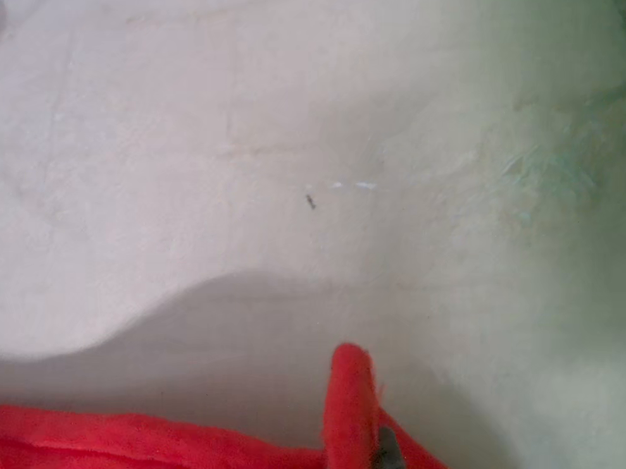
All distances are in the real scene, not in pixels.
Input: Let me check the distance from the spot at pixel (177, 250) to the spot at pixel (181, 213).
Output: 1.1 cm
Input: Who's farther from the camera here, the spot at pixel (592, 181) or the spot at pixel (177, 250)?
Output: the spot at pixel (177, 250)
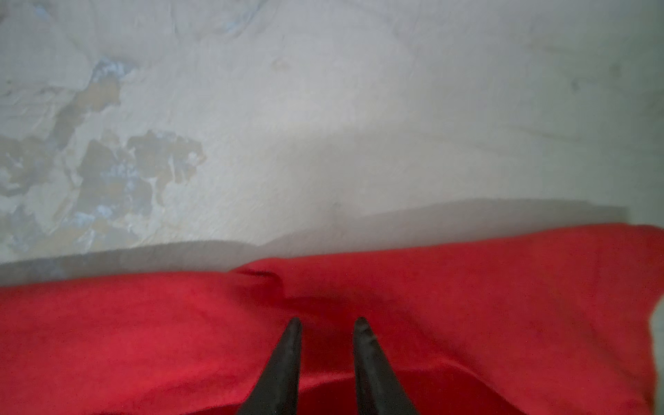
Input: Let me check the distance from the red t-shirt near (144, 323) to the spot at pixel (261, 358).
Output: 5.1 cm
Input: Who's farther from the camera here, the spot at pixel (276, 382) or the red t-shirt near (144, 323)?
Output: the red t-shirt near (144, 323)
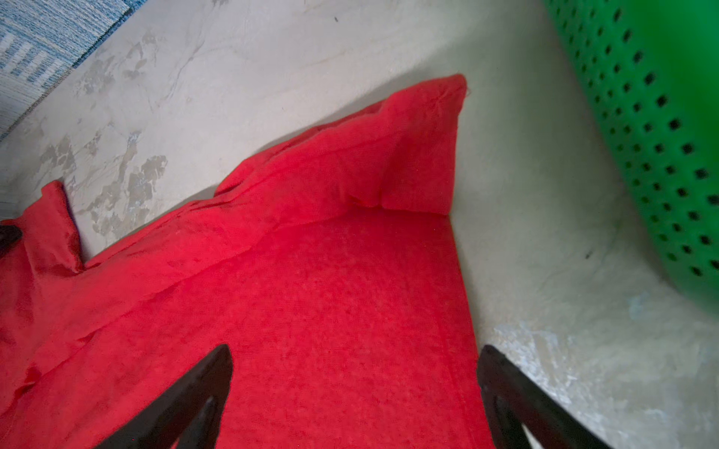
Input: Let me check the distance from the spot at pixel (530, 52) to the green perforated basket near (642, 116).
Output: 7.6 cm
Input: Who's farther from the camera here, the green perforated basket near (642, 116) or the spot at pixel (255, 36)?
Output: the spot at pixel (255, 36)
